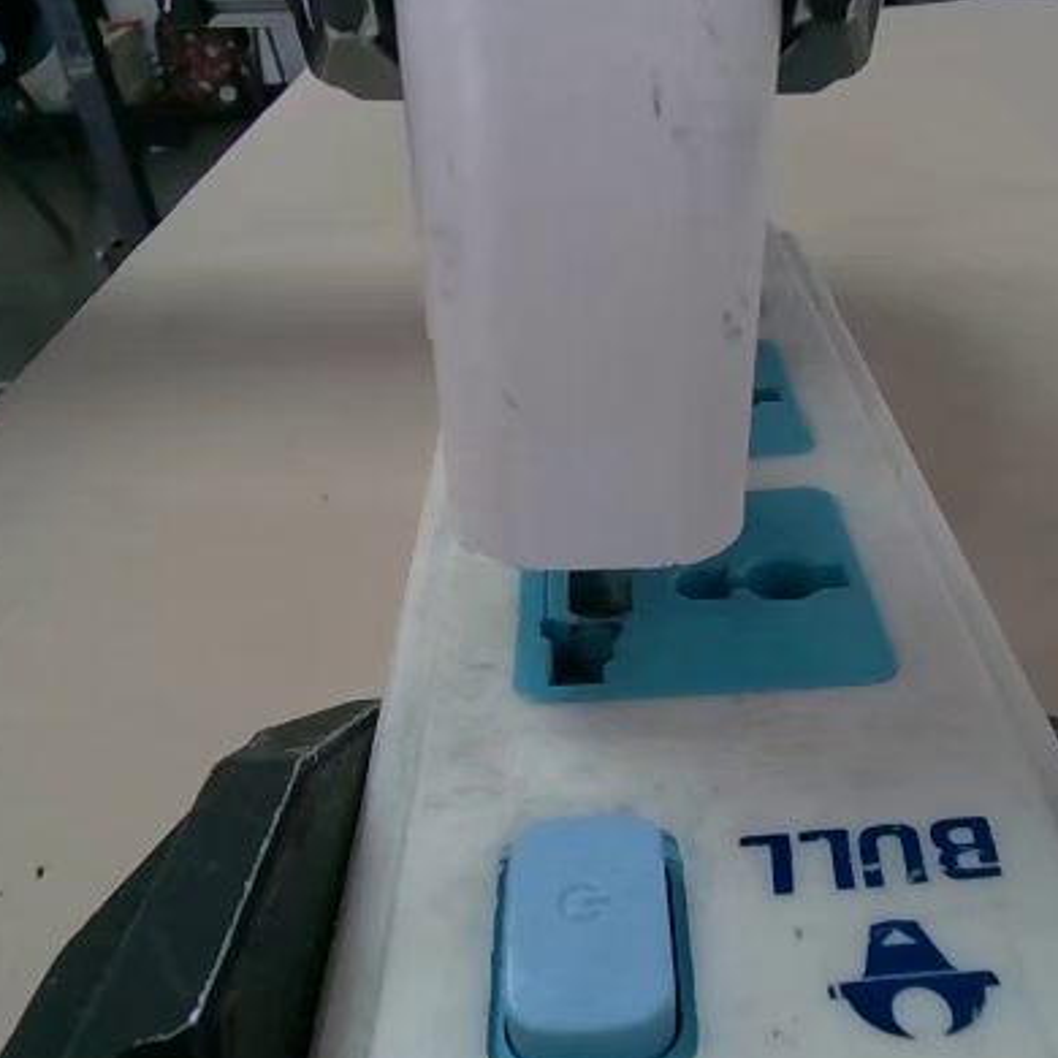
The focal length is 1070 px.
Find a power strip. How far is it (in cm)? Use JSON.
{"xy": [893, 834], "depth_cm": 7.6}
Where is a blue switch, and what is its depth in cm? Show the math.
Location: (587, 983)
Edges: (501, 952), (674, 938)
Apparent span = √((674 - 501)² + (952 - 938)²) = 174 px
Physical span ≈ 1.1 cm
Depth = focal length · physical span / apparent span = 1070 · 1.1 / 174 = 6.8 cm
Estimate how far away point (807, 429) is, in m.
0.125
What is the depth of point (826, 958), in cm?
7.0
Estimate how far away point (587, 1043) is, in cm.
6.5
